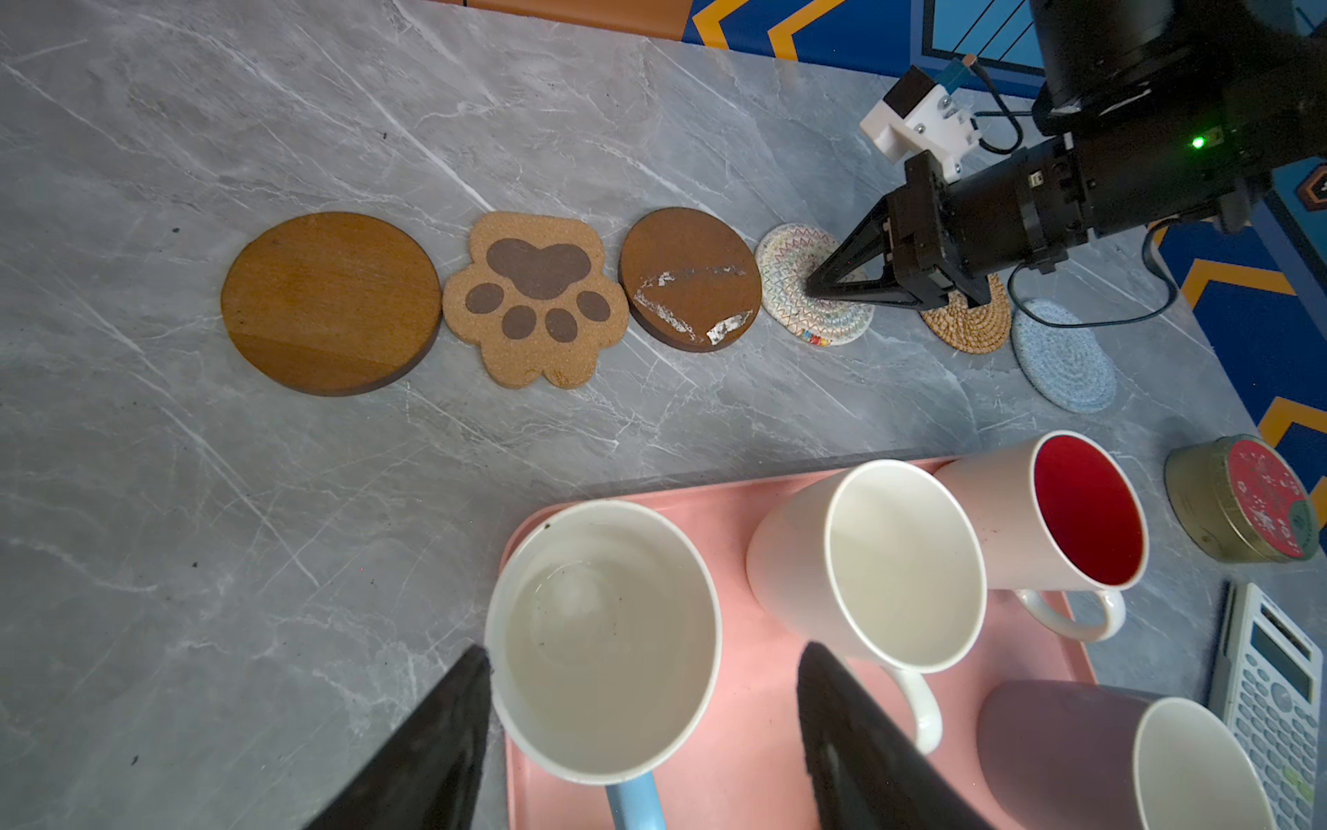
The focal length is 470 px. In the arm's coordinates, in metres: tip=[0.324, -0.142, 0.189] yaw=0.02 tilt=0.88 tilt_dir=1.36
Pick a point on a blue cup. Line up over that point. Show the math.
Blue cup: at (603, 640)
Spot straight below the gripper: (558, 636)
Gap right in the picture ≈ 0.025 m
Gap up in the picture ≈ -0.002 m
Picture right, in the arm's axes = (cos(yaw), sin(yaw)) = (cos(0.02), sin(0.02)) = (1.000, 0.020)
Picture up, in the arm's axes = (-sin(yaw), cos(yaw)) = (-0.020, 1.000)
Move = gap right × picture right + gap up × picture up = 0.025 × (1.000, 0.020) + (-0.002) × (-0.020, 1.000) = (0.025, -0.002) m
New position = tip + move = (0.324, -0.142) + (0.025, -0.002) = (0.349, -0.144) m
Length of the move = √(0.025² + (-0.002)²) = 0.025 m
Lined up already (within 0.02 m)? 0.025 ≥ 0.02, so no
